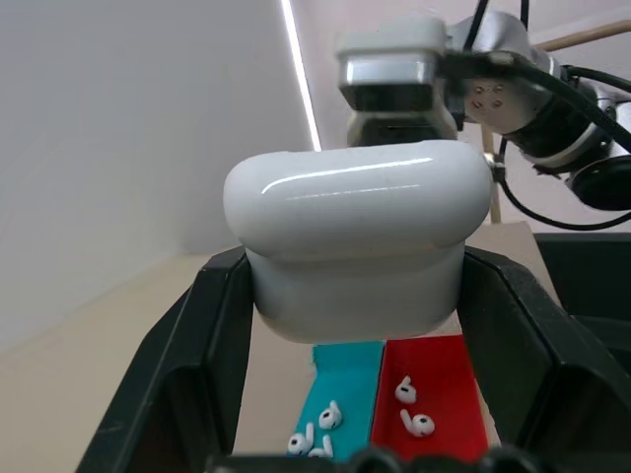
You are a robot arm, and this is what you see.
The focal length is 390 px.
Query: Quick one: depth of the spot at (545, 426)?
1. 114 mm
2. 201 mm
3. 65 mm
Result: 3
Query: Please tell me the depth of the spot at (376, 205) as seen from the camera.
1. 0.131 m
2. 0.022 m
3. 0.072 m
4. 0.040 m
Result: 3
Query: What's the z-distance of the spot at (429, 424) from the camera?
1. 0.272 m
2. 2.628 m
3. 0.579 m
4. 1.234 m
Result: 1
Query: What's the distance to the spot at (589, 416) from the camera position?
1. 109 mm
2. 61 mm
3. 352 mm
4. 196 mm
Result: 2
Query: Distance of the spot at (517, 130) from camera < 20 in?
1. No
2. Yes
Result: 2
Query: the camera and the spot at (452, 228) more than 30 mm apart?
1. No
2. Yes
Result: 2
